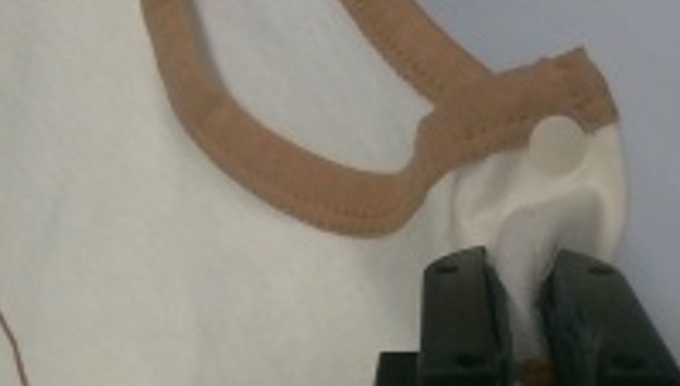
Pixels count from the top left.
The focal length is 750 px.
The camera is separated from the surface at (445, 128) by 0.117m.
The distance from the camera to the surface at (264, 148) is 0.150m.
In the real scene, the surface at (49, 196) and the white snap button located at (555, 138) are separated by 0.116m, point to point.
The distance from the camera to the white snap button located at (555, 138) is 0.108m.
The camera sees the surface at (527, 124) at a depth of 0.108m.
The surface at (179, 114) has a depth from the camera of 0.164m.
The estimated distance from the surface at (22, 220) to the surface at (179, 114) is 0.046m.
